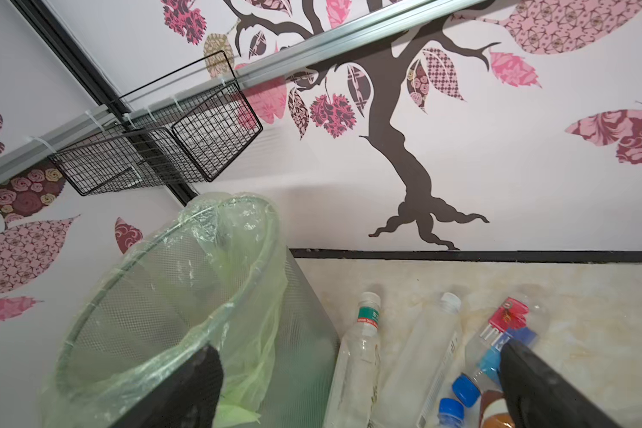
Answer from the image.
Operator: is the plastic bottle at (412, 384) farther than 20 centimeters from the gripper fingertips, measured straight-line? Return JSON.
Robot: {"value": true}
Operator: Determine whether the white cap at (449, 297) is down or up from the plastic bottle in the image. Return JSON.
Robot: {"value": "up"}
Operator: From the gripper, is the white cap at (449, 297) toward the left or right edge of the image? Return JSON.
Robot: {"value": "right"}
